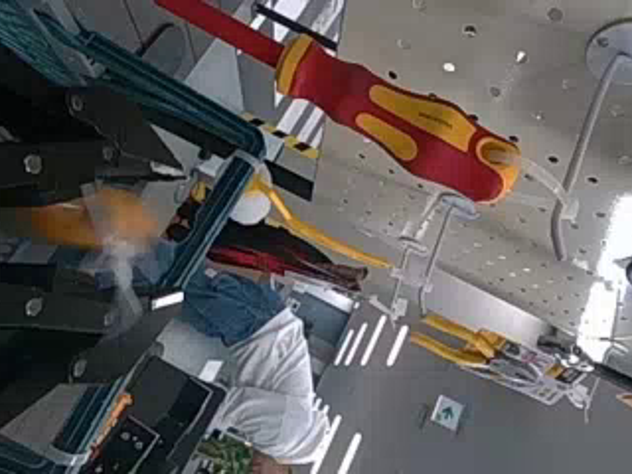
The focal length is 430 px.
Find a crate. Give the pixel, then the depth in cm. It may not be in the frame, in which case answer 'n/a'.
x=204, y=123, 25.0cm
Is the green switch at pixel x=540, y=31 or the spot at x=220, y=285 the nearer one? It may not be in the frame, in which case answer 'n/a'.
n/a
